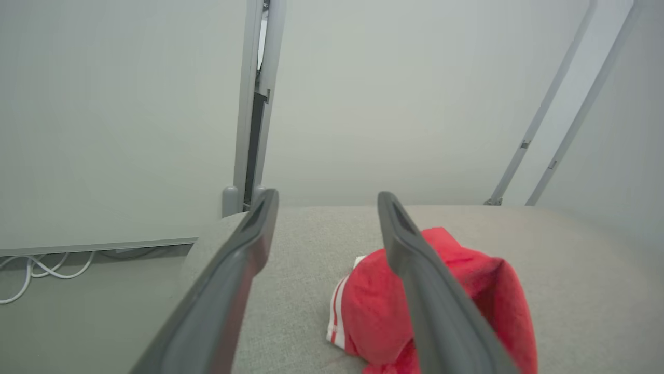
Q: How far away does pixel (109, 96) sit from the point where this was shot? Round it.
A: 0.48 m
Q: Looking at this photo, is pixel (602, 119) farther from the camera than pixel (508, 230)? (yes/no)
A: yes
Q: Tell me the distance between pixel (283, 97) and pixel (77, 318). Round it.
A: 0.66 m
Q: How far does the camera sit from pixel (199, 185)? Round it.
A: 0.63 m
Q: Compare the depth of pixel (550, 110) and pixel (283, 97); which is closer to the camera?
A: pixel (283, 97)
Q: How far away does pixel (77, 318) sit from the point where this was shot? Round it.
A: 0.51 m
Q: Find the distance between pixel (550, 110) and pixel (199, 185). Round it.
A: 1.30 m
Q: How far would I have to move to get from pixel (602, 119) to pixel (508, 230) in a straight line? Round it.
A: 0.74 m
